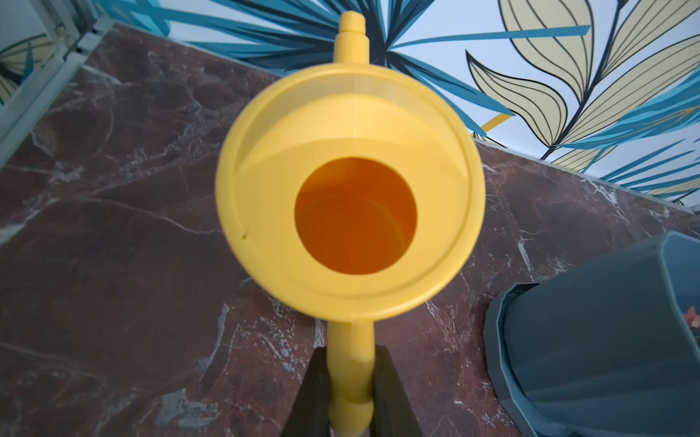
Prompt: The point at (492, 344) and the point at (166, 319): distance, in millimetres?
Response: about 250mm

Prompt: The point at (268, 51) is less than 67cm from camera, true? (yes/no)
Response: yes

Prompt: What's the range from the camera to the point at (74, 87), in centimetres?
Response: about 19.5cm

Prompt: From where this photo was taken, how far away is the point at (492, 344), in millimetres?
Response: about 213mm

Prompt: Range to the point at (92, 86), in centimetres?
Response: about 20.1cm

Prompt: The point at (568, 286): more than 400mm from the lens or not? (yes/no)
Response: no

